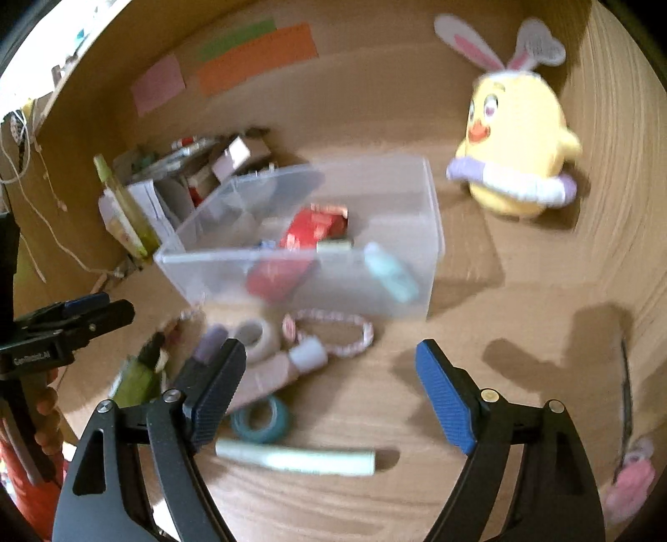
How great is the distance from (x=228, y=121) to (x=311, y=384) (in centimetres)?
42.1

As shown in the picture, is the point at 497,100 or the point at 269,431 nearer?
the point at 269,431

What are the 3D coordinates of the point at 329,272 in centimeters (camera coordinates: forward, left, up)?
(17.6, 0.0, 0.4)

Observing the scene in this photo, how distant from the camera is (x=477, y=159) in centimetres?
21.0

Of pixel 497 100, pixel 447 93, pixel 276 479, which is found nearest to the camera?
pixel 276 479

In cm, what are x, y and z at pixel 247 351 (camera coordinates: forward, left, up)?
(18.2, 6.1, -5.6)

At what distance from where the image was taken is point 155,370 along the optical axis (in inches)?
7.73

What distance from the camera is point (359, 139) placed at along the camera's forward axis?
1.153 feet

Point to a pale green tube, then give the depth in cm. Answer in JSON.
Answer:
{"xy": [390, 271], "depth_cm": 16.1}

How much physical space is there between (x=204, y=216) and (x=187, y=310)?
0.11 meters

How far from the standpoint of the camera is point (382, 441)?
13.7 centimetres

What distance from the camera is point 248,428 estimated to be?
5.84 inches

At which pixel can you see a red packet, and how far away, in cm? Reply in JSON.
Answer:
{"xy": [315, 227], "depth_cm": 27.3}

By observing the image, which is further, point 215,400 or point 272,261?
point 272,261

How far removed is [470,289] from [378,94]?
0.29m

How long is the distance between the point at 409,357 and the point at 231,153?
352 millimetres

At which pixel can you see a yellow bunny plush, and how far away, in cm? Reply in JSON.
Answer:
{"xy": [517, 163], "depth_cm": 17.9}

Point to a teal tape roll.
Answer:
(262, 421)

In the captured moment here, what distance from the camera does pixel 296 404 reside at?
0.17 meters

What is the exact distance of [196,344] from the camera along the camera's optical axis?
0.23 m

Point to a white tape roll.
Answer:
(254, 338)

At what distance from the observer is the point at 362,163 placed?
0.863ft

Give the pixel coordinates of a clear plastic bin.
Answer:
(429, 199)
